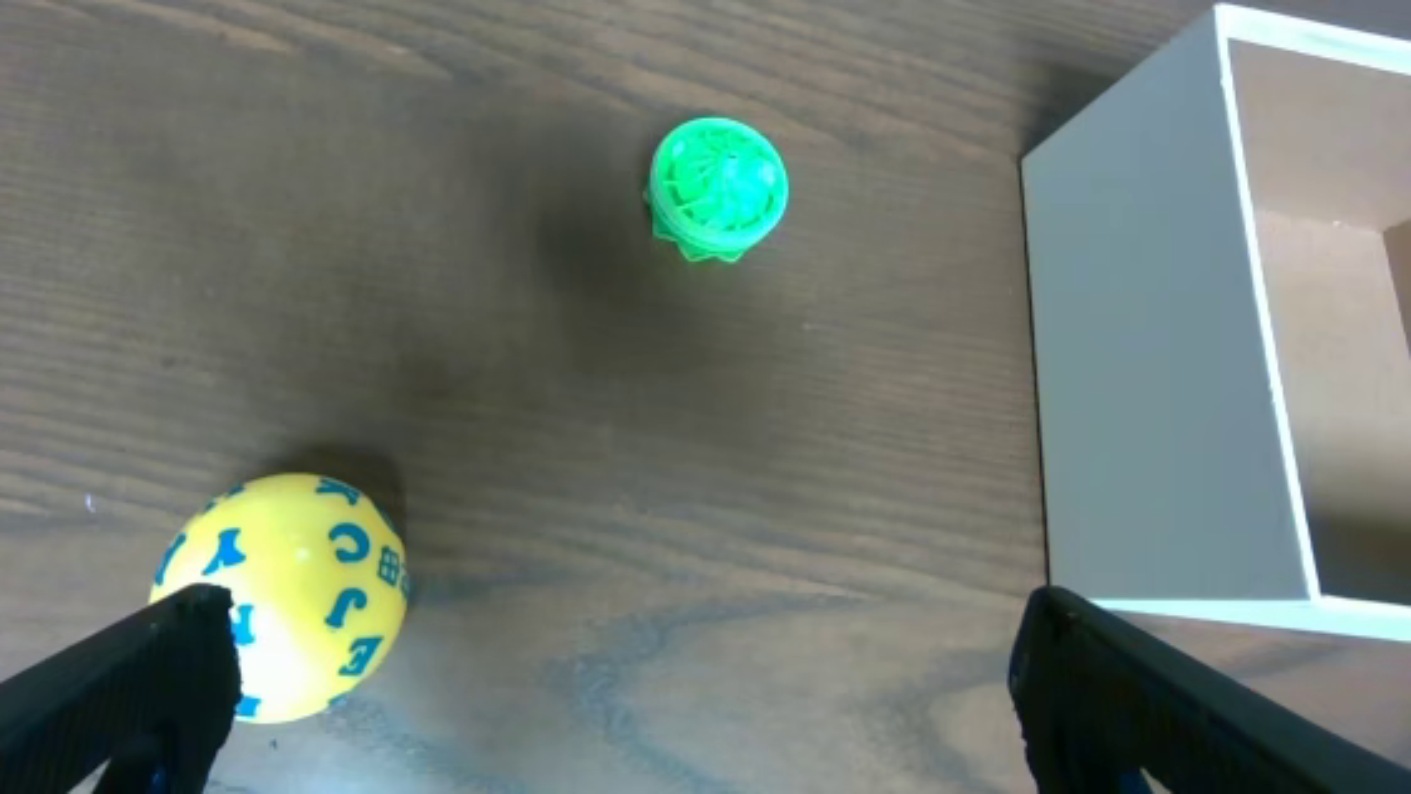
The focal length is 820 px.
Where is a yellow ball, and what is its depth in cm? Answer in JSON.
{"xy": [292, 541], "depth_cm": 20.5}
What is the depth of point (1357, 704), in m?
0.305
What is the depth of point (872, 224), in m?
0.332
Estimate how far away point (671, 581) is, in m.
0.277
